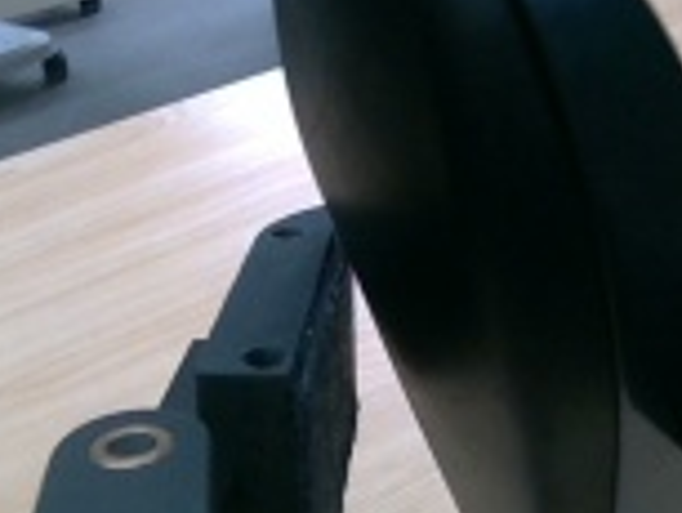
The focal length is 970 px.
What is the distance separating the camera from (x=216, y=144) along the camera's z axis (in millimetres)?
523

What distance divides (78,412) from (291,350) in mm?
315

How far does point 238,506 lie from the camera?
0.076m

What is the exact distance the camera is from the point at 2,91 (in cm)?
190.6

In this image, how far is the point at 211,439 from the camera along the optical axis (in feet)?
0.245

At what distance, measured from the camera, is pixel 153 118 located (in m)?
0.553

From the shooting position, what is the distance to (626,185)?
0.070 meters

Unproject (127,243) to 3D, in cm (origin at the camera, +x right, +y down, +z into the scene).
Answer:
(-9.8, -0.7, 45.9)

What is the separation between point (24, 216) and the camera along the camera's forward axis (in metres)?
0.487

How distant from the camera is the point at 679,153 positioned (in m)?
0.070

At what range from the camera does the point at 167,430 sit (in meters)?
0.072

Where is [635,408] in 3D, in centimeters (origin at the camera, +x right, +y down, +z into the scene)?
(2.4, 1.2, 7.6)

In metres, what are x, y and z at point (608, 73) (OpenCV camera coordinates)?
(0.019, -0.013, 0.069)
